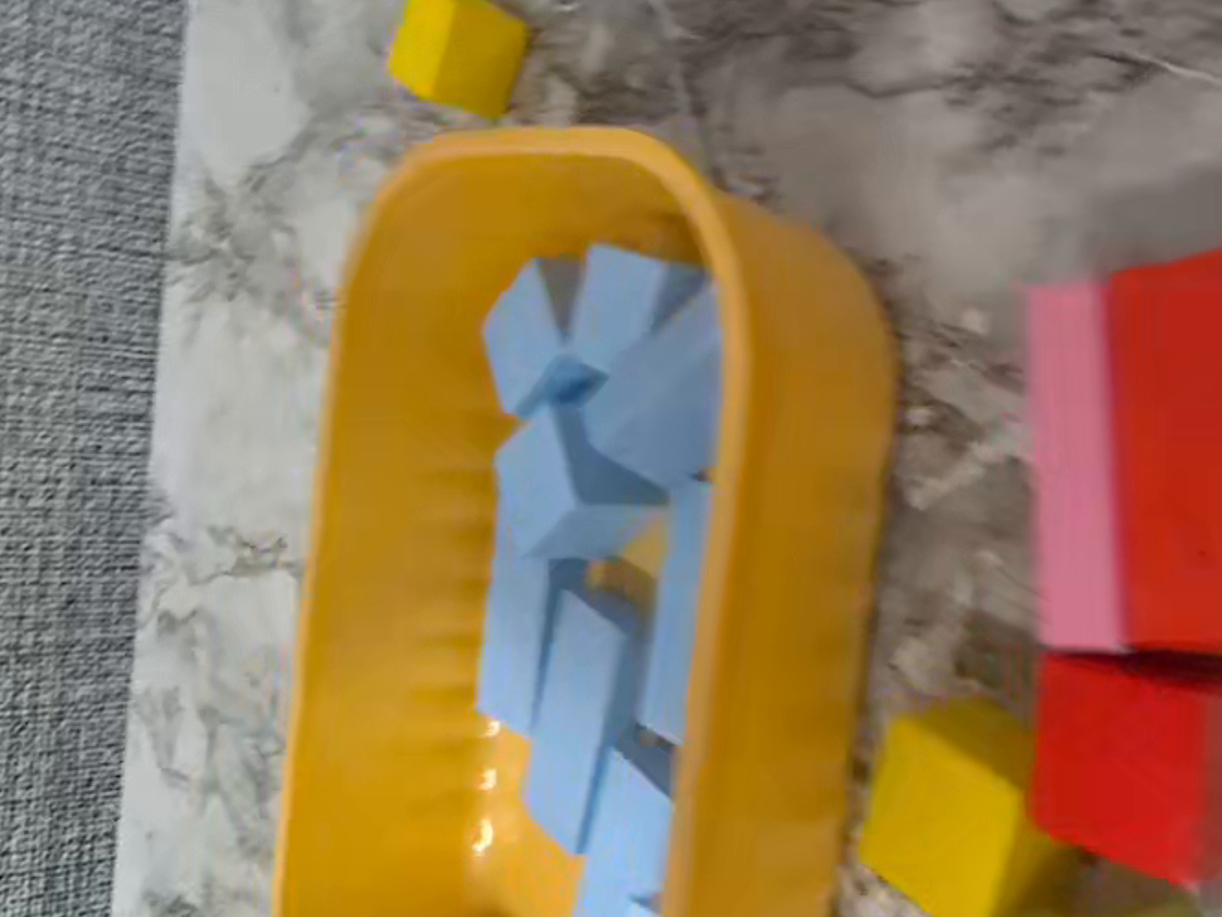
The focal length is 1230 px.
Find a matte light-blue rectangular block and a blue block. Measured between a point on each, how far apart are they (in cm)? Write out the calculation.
Matte light-blue rectangular block: pixel (592, 686), depth ≈ 33.0 cm
Blue block: pixel (530, 318), depth ≈ 33.6 cm
Offset in the image plane ≈ 9.4 cm
Depth offset = 33.6 − 33.0 = 0.6 cm
Straight-line distance = √(offset in the image plane² + depth offset²) = √(9.4² + 0.6²) = 9.4 cm
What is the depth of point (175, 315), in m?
0.626
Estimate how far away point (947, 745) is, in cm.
23.5
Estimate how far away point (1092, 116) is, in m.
0.253
